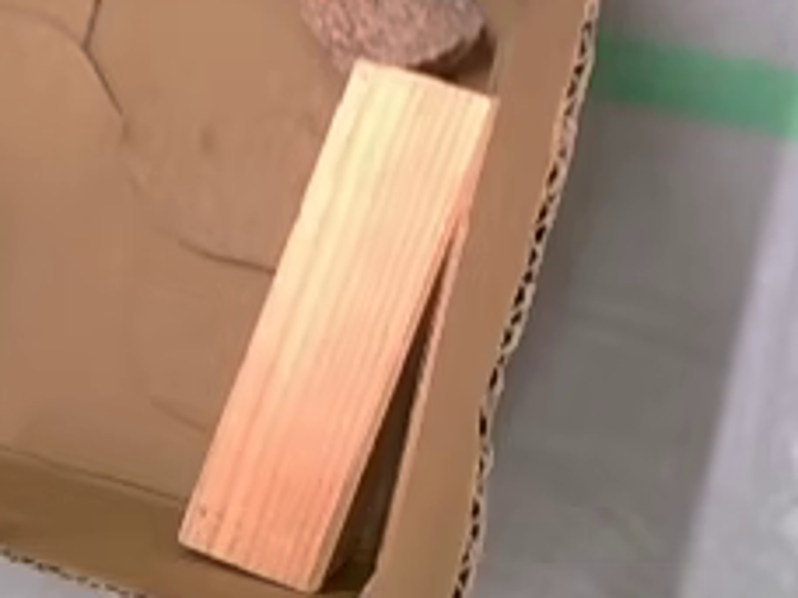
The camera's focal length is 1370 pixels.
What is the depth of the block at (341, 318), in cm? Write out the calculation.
Physical size ≈ 12.2 cm
Edge pixels: (248, 568), (431, 80)
Size in pixels = √((431 - 248)² + (568 - 80)²) = 521 px
Depth = focal length × physical size / size in pixels = 1370 × 12.2 / 521 = 32.1 cm
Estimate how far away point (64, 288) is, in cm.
39.7
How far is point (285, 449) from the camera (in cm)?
32.0
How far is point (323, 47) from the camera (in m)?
0.391
